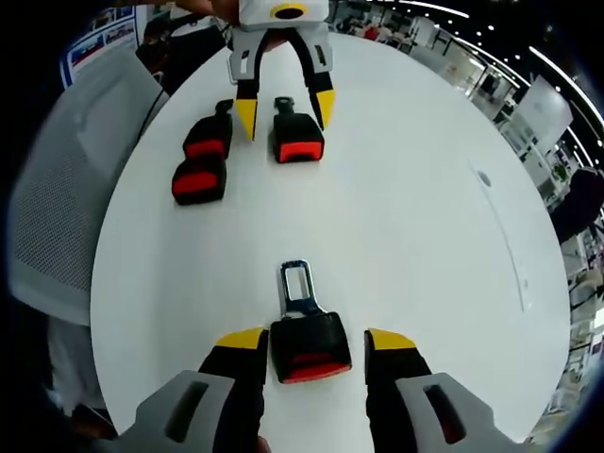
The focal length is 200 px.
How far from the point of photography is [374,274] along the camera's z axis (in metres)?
0.166

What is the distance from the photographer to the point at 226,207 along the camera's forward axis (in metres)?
0.178

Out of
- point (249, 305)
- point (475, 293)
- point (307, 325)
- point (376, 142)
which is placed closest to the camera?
point (307, 325)

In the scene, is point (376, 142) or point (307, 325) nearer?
point (307, 325)

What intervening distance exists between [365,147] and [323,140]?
77mm

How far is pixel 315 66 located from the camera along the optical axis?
0.494 ft

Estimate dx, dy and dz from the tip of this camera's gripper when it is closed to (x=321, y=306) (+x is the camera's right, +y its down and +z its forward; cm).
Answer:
(0.6, -0.5, 2.5)

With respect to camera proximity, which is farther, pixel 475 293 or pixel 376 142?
pixel 376 142

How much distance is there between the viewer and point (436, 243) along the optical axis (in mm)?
188

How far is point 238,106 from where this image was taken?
0.167 meters

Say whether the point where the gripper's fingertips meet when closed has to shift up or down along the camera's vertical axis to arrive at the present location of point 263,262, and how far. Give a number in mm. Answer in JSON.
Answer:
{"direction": "up", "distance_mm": 38}

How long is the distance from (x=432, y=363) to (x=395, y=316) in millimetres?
69

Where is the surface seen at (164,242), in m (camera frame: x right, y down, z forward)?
(-0.137, 0.008, 0.156)

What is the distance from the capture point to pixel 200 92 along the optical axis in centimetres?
28.1

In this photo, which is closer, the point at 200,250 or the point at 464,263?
the point at 200,250

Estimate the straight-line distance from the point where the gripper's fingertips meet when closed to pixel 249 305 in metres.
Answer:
0.054

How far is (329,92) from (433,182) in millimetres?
177

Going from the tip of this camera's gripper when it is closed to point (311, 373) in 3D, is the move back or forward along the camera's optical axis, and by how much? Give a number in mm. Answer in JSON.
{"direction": "back", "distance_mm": 20}

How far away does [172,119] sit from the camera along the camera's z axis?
0.782 feet

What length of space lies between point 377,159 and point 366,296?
0.554 ft

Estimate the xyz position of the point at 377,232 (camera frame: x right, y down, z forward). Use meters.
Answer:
(0.066, -0.001, 0.184)

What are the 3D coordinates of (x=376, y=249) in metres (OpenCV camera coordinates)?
(0.062, 0.014, 0.177)

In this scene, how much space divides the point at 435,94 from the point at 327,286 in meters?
0.703

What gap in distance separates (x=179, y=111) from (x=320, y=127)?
25.9cm

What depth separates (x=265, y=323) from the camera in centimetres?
14.0

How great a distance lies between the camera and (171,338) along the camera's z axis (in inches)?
4.79

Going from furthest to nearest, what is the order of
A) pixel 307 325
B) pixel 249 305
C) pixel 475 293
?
pixel 475 293 > pixel 249 305 > pixel 307 325
